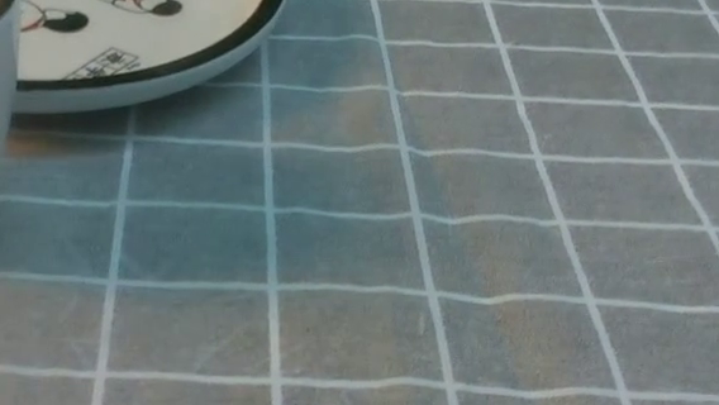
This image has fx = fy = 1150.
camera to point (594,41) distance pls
About 46.3 cm from the camera.
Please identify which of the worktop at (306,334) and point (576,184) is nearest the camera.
The worktop at (306,334) is in front.
